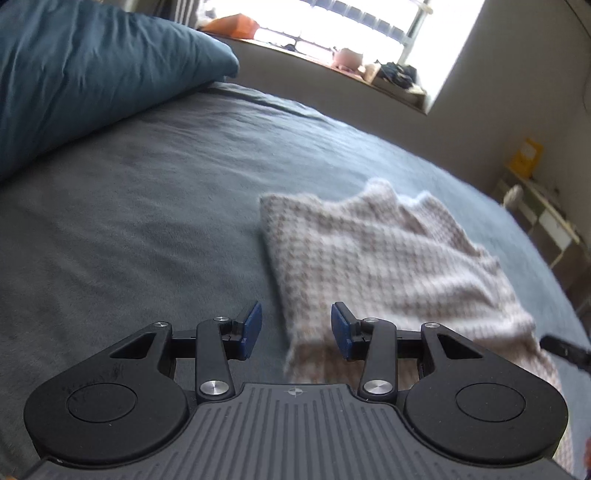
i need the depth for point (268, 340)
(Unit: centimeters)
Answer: Approximately 21.3 centimeters.
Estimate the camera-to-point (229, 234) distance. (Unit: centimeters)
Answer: Approximately 28.6 centimeters.
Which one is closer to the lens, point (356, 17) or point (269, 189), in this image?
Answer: Point (269, 189).
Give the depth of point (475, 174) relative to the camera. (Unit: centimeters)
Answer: Approximately 153.2 centimeters.
